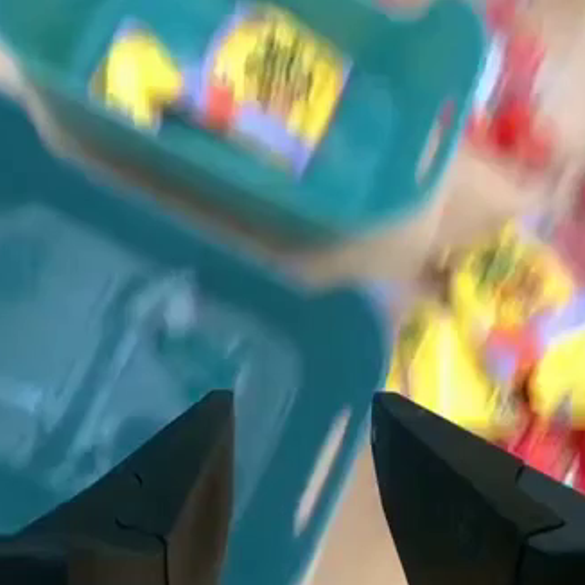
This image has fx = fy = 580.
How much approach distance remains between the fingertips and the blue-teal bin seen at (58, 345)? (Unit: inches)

About 6.1 inches.

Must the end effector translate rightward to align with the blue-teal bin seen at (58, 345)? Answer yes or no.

No

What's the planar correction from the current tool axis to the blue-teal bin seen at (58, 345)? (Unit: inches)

4.2 inches left, 2.1 inches down.

